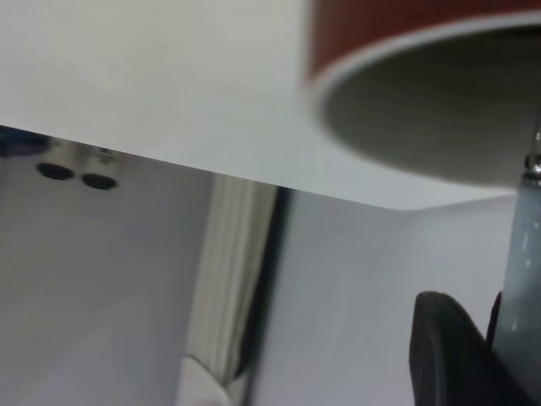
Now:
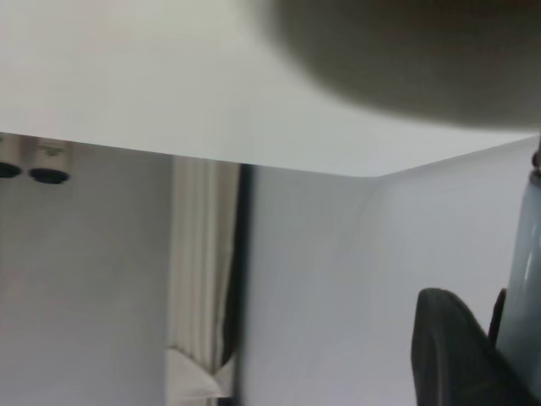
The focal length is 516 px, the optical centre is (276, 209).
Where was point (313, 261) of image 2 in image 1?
[332, 288]
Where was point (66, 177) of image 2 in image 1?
[114, 184]
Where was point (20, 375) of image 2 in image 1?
[46, 363]
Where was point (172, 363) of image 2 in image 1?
[187, 371]
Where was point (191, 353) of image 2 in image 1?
[206, 364]
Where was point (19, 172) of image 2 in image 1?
[72, 175]
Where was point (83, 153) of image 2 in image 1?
[131, 163]
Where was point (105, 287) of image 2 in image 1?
[135, 290]
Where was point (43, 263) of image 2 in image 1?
[82, 260]
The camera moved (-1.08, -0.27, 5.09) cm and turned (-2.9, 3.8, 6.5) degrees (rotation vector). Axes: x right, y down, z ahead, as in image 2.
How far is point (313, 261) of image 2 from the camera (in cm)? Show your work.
Same point in image 1: (332, 288)
Lens distortion: small
With the camera's turn undone = (332, 288) rotated by (2.9, -3.8, -6.5) degrees = (304, 256)
Parallax in x = 304 - 313 = -9 px, too small to triangulate
Depth ≈ 82.2 cm
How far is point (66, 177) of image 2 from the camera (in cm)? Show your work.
Same point in image 1: (114, 184)
Lens distortion: small
With the camera's turn undone = (114, 184) rotated by (2.9, -3.8, -6.5) degrees = (72, 178)
Parallax in x = 72 - 66 = 6 px, too small to triangulate
Depth ≈ 126.9 cm
